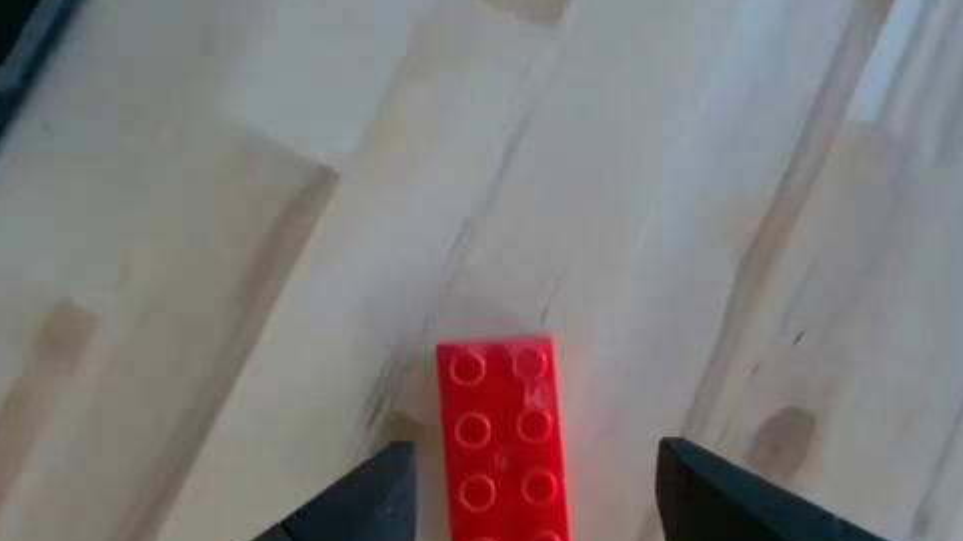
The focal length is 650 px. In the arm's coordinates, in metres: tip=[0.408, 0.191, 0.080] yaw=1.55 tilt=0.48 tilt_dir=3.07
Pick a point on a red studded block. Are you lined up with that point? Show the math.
Red studded block: pixel (499, 381)
Spot straight below the gripper: (515, 454)
Offset right in the picture ≈ -0.004 m
Offset up in the picture ≈ 0.019 m
Picture right, in the arm's axes = (cos(yaw), sin(yaw)) = (cos(1.55), sin(1.55)) = (0.021, 1.000)
Picture up, in the arm's axes = (-sin(yaw), cos(yaw)) = (-1.000, 0.021)
Move = offset right × picture right + offset up × picture up = -0.004 × (0.021, 1.000) + 0.019 × (-1.000, 0.021) = (-0.019, -0.004) m
Goal = tip + move = (0.408, 0.191) + (-0.019, -0.004) = (0.389, 0.187) m
Length of the move = √((-0.019)² + (-0.004)²) = 0.019 m
Lined up (within 0.02 m)? 0.019 < 0.02, so yes
